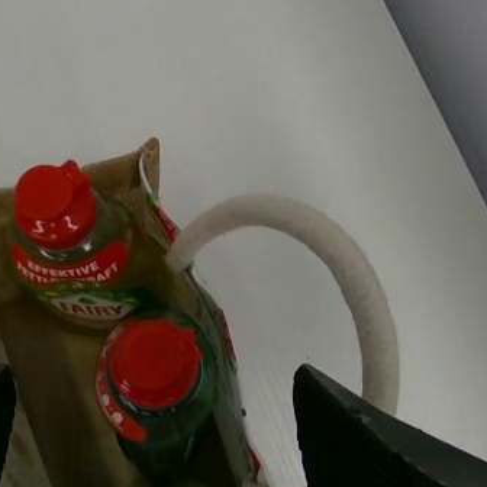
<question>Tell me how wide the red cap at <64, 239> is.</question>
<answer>About 3.1 centimeters.</answer>
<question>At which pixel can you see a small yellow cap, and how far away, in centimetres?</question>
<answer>The camera can't see the small yellow cap from here.</answer>
